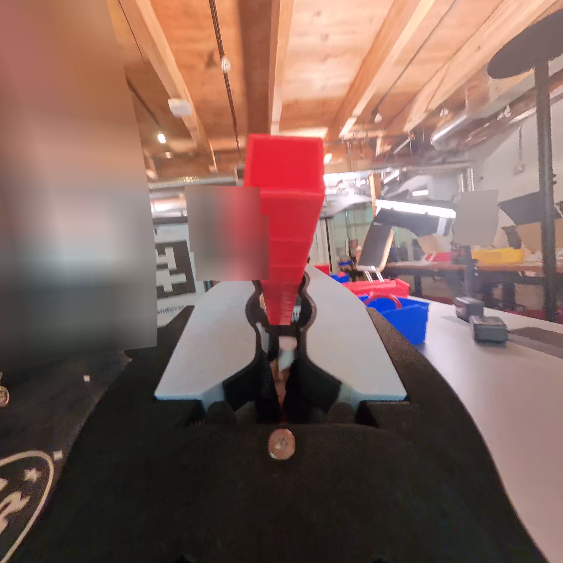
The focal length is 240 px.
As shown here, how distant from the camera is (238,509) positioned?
1.62 inches

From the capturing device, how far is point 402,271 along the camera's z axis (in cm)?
319.4

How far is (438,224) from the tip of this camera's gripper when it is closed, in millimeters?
916

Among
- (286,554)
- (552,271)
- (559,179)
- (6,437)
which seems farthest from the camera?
(559,179)

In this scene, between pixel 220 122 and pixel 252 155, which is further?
pixel 220 122

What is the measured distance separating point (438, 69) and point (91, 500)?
5.02 m

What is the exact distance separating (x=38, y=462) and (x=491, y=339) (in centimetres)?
77.6

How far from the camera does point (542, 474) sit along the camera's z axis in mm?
248

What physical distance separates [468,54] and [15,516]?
4768mm

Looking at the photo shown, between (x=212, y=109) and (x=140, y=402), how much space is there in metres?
4.56

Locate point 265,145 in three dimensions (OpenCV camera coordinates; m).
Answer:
(-0.004, -0.036, 0.062)

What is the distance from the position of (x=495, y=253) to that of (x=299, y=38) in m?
3.01

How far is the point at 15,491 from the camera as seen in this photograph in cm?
17.2

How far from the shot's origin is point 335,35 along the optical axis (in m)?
2.65

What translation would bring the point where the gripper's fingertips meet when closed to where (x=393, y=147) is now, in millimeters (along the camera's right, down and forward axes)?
(2264, -2695, 4637)

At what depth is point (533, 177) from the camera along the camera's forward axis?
398.7cm

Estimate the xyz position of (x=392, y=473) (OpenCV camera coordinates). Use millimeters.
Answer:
(22, 37, 46)

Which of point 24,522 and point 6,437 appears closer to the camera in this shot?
point 24,522

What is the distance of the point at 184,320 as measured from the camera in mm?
86

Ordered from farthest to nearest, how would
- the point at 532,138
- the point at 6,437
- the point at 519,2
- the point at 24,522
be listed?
the point at 532,138, the point at 519,2, the point at 6,437, the point at 24,522

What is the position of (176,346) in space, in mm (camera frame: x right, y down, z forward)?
(-34, 21, 77)

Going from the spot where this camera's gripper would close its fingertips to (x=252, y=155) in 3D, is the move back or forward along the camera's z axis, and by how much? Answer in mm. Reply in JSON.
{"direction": "back", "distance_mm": 81}

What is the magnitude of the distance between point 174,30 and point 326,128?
2843mm

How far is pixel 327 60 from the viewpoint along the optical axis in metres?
2.97

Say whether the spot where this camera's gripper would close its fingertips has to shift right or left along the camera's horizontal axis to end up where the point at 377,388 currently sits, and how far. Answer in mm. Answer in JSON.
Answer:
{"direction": "right", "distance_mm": 27}

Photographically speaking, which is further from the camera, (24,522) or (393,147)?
(393,147)

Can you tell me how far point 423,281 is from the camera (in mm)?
3791
